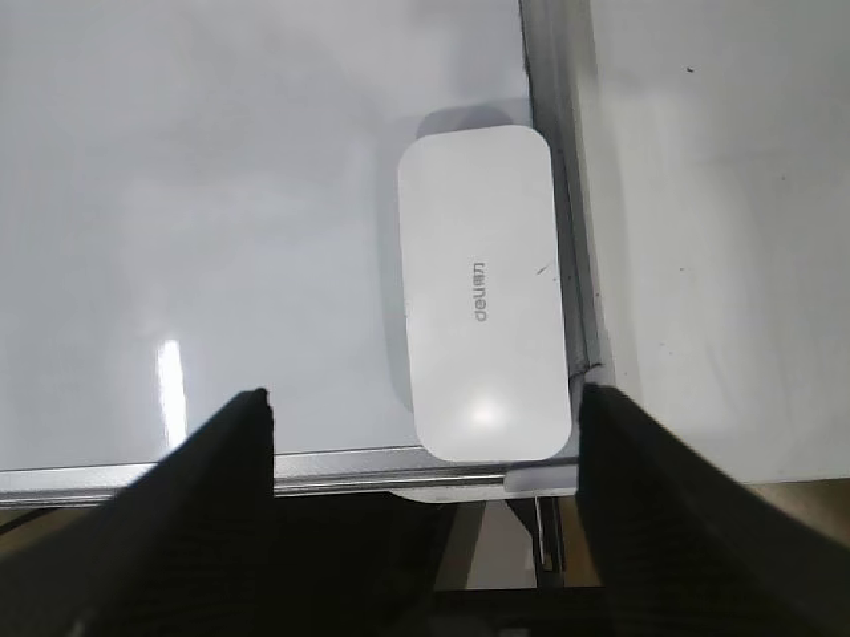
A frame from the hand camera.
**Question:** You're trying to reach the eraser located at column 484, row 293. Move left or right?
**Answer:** That's right.

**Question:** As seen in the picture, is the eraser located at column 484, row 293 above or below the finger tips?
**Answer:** The eraser located at column 484, row 293 appears above the finger tips in the picture.

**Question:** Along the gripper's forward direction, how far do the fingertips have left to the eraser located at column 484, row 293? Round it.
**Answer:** Roughly 14 cm.

